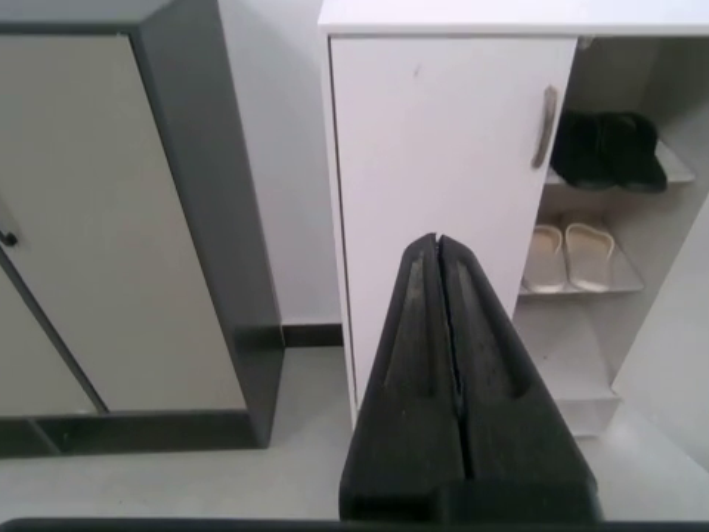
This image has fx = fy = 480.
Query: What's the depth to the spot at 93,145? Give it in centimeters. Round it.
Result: Looks like 49 cm.
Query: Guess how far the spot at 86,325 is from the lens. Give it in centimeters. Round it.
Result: About 65 cm from the camera.
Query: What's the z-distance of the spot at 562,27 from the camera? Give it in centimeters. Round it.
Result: Looks like 41 cm.
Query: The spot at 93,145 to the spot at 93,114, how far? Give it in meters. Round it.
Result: Around 0.03 m.
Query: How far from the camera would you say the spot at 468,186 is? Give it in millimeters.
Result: Depth: 503 mm.
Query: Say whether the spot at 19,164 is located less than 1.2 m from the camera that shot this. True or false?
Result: True.
